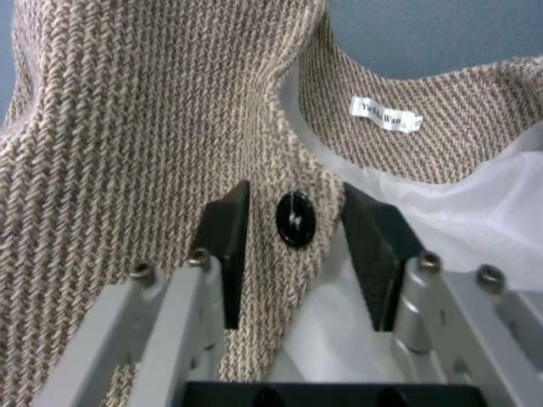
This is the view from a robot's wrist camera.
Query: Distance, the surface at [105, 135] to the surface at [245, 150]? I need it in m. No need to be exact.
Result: 0.07 meters
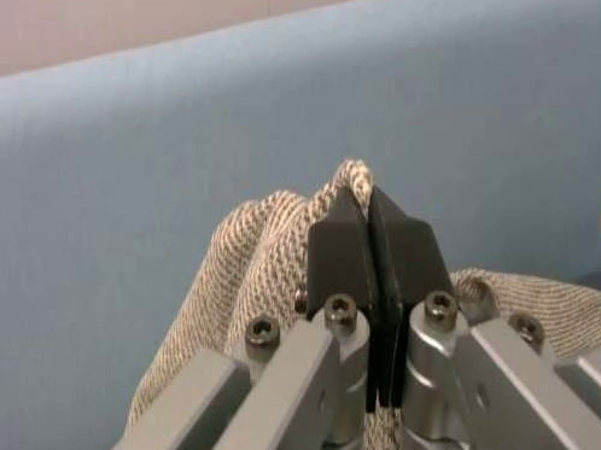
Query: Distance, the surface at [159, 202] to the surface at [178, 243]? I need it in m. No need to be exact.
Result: 0.04 meters
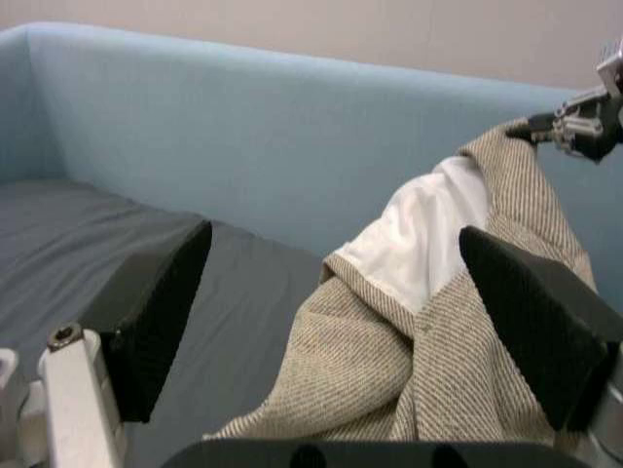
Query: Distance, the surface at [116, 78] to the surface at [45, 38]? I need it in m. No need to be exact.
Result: 0.26 meters
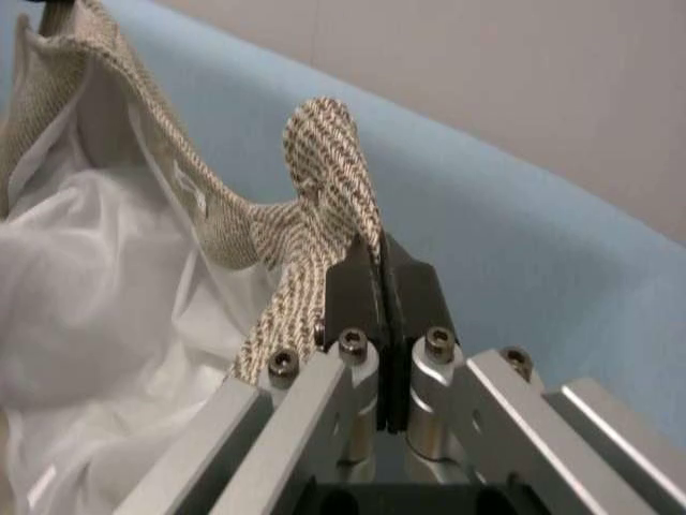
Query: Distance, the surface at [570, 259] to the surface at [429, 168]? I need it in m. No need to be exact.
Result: 0.21 meters
